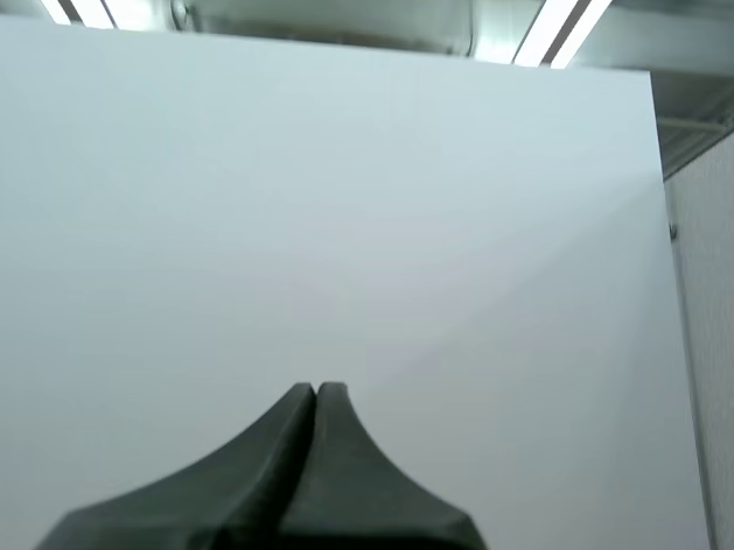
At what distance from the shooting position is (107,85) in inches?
21.32

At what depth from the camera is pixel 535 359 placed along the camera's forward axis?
1.652ft

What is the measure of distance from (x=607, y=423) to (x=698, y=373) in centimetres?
12.8

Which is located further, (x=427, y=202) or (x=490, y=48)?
(x=490, y=48)

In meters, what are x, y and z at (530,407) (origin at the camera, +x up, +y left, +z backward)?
(-0.145, -0.178, -0.489)

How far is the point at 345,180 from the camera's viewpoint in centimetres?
53.9

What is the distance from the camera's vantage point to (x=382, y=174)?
0.55 metres

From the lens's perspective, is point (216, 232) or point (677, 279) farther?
point (677, 279)

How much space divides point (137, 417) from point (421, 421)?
0.29 m

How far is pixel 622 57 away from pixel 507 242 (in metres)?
1.11

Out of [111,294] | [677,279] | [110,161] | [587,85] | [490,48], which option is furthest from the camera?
[490,48]

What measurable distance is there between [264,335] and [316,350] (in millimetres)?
58

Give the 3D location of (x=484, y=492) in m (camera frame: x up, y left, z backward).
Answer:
(-0.225, -0.122, -0.462)

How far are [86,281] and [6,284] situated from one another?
8.0 centimetres

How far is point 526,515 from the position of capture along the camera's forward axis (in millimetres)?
459

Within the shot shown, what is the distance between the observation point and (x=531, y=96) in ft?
1.97

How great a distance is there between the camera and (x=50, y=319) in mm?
469

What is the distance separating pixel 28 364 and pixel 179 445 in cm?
17.6

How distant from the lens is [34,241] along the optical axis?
0.49m

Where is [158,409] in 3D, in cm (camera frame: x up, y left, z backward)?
(-13.7, 21.2, -45.6)

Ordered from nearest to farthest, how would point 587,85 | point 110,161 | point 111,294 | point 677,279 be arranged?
point 111,294 → point 110,161 → point 677,279 → point 587,85

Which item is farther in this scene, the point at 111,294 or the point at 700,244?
the point at 700,244

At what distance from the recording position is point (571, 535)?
45.8cm
